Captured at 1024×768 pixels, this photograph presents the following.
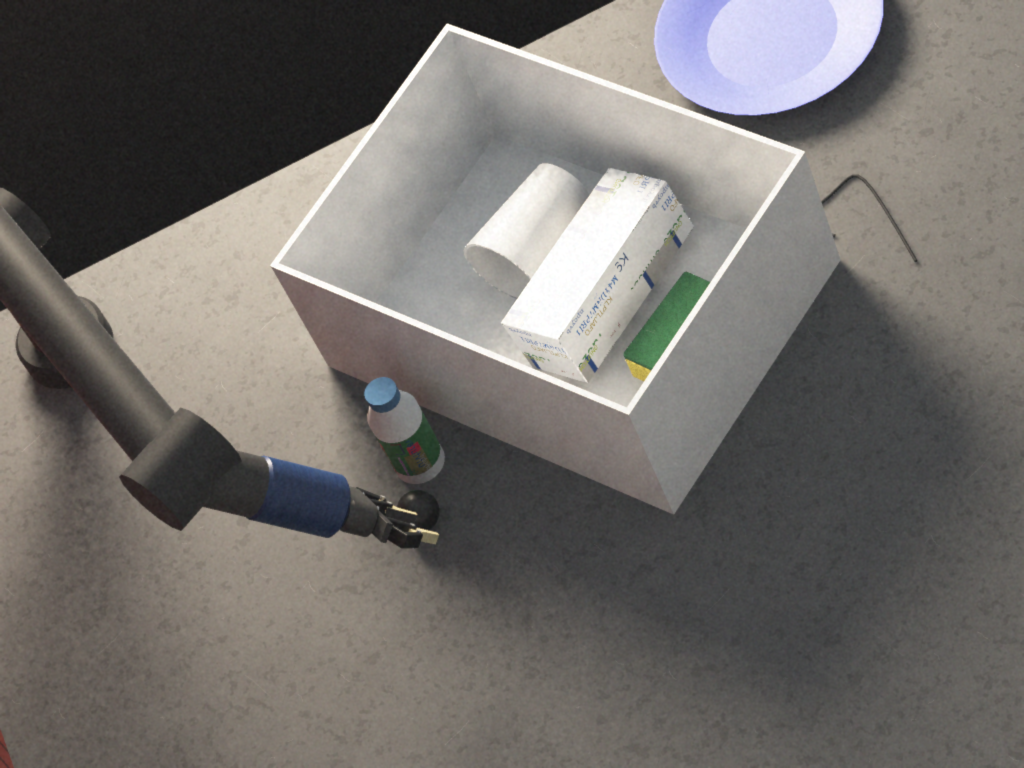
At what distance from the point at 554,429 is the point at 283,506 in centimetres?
29.5

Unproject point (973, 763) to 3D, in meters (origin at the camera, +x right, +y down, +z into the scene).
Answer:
(0.385, 0.316, 2.775)

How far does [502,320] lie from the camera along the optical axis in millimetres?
3154

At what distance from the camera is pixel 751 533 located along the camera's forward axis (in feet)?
9.70

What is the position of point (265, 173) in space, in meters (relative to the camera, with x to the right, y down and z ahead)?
(-0.287, -0.245, 3.869)

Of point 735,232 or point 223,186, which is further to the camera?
point 223,186

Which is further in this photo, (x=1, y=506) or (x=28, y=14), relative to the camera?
(x=28, y=14)

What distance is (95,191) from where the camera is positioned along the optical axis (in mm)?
3786

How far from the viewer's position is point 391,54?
3803mm

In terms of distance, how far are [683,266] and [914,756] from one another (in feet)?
1.87

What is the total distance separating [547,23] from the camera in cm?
386.2

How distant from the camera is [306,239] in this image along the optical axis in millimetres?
3072

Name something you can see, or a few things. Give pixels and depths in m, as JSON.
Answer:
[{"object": "bottle", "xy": [403, 432], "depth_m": 3.013}, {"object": "cup", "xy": [526, 229], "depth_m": 3.109}]

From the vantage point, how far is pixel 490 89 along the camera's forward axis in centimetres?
320.2

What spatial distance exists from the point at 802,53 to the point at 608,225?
29.7 centimetres

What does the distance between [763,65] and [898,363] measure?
15.05 inches

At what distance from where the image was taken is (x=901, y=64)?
3.19 metres

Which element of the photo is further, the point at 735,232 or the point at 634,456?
the point at 735,232
